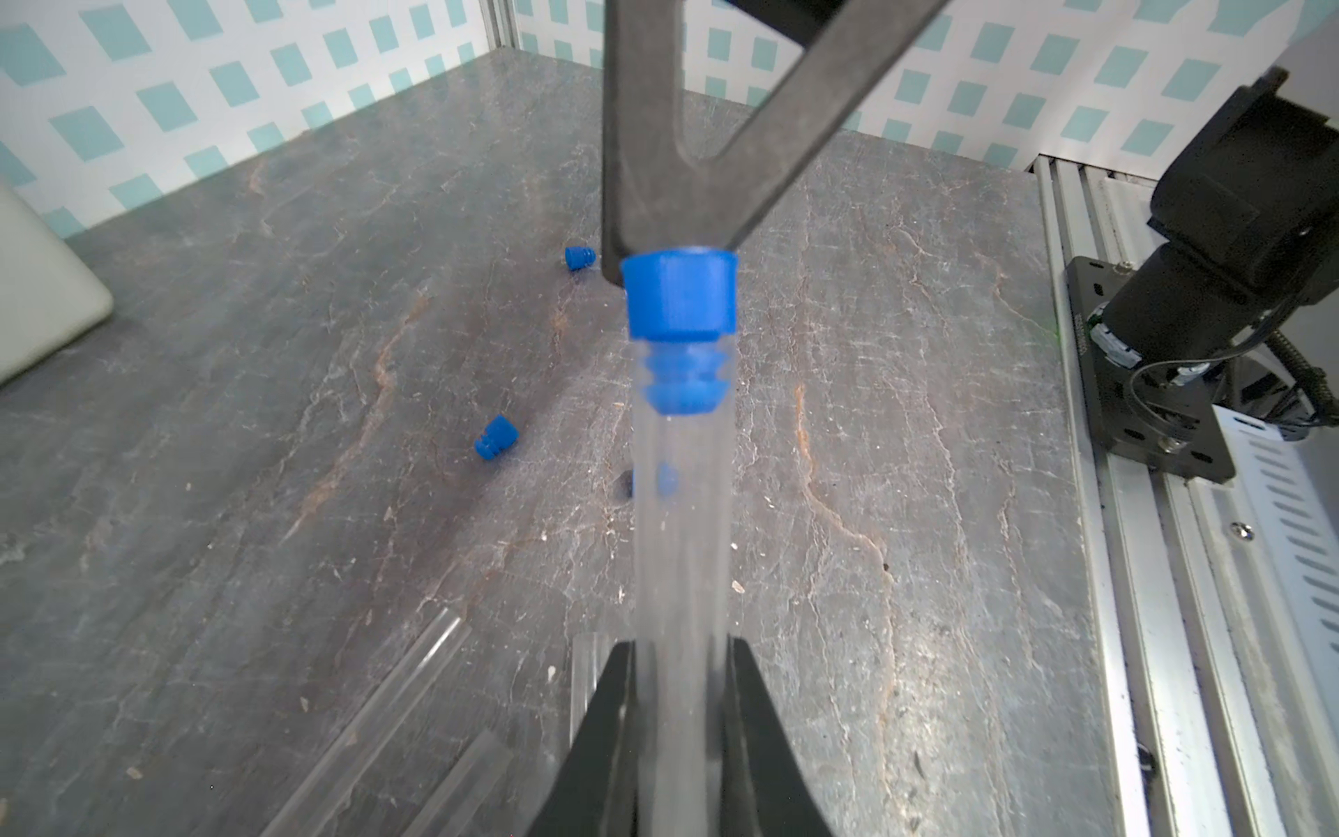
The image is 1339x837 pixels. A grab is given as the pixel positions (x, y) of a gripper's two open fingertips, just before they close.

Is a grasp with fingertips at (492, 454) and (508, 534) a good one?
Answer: No

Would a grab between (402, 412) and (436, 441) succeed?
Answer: No

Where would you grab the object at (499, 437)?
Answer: [[474, 414], [527, 472]]

